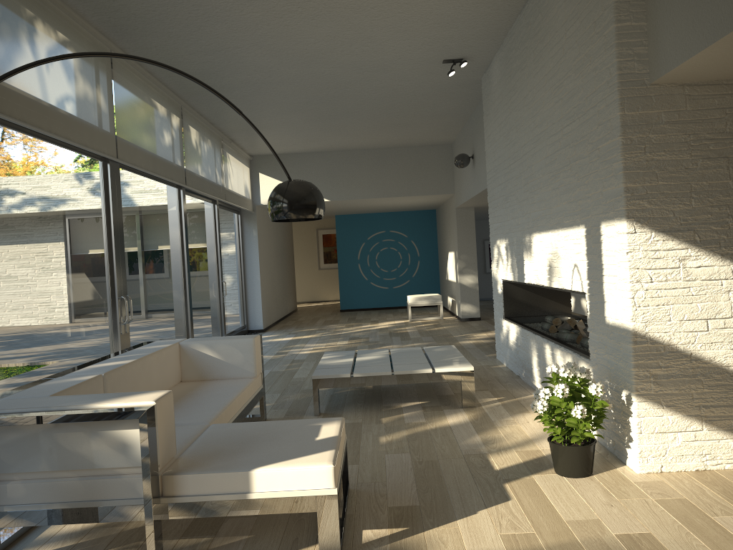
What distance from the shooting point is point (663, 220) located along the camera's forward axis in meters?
3.19

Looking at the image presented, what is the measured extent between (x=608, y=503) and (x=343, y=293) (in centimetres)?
1164

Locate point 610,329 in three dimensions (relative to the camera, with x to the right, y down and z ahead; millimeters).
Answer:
(1335, 345, 3477)

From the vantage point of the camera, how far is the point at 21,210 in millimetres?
3864

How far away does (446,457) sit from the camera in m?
3.64

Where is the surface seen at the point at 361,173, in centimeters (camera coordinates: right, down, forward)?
(-9, -160, 1091)

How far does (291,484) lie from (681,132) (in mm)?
2504

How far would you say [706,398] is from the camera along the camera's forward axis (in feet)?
10.5

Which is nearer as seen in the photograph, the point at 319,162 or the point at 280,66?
the point at 280,66

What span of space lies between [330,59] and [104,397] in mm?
4229

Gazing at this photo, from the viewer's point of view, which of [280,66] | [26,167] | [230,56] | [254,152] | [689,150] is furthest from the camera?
[254,152]

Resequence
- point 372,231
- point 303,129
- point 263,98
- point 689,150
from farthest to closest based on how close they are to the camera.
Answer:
point 372,231 > point 303,129 > point 263,98 > point 689,150

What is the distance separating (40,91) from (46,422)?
8.28 ft

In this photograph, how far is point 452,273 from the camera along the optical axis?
11.8 metres

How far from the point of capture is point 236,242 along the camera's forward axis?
1065cm

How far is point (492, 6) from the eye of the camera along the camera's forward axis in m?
4.89

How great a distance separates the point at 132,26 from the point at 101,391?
119 inches

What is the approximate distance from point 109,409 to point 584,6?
3.20 metres

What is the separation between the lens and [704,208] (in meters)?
3.18

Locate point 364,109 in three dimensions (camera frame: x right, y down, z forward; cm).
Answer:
(-2, -199, 800)

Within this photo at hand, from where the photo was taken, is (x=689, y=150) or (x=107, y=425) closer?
(x=107, y=425)

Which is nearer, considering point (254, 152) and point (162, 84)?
point (162, 84)

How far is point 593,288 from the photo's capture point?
3687 millimetres
